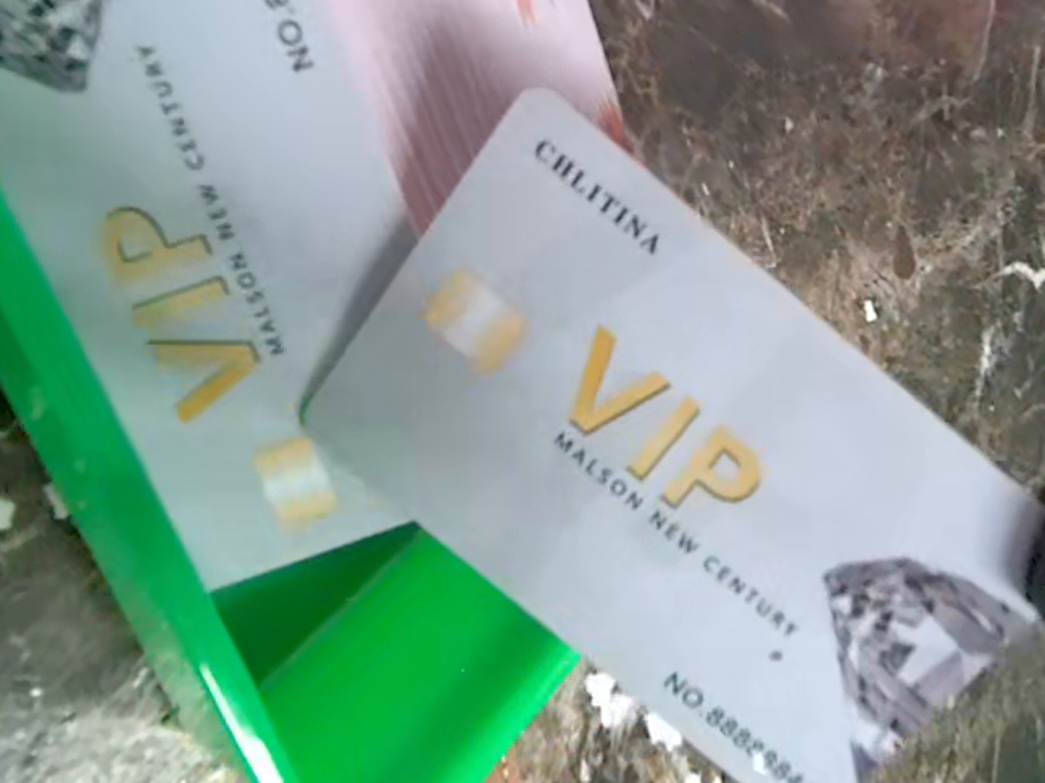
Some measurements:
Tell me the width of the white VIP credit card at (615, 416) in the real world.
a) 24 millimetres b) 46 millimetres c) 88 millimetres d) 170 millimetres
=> b
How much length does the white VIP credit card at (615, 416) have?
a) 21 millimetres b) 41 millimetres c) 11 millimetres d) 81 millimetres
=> d
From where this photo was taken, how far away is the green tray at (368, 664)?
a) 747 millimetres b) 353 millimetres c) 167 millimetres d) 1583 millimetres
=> c
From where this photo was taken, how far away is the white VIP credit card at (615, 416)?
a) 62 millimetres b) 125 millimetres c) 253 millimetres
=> b
